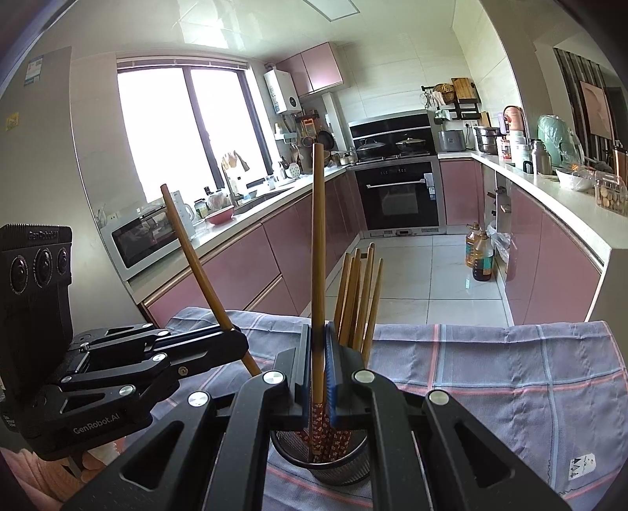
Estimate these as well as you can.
> Need depth of the checked cloth at pixel 490,373 from the camera. [m] A rough figure will do. Use a full sentence.
Relative to the camera, the checked cloth at pixel 490,373 sits at a depth of 0.2m.
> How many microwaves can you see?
I can see one microwave.
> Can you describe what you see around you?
I'm looking at a kitchen with mauve cabinets, pale counters and a large bright window on the left. In front of me, a plaid cloth covers a surface where a dark mesh cup holds several wooden chopsticks, with black gripper parts around it. Further back are a microwave, a stove with an oven below it, and some bottles on the tiled floor.
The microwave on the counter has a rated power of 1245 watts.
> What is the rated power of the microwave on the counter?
The microwave is rated at 1245 watts.
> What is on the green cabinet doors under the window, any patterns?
The cabinet doors are mauve, not green, and look plain.
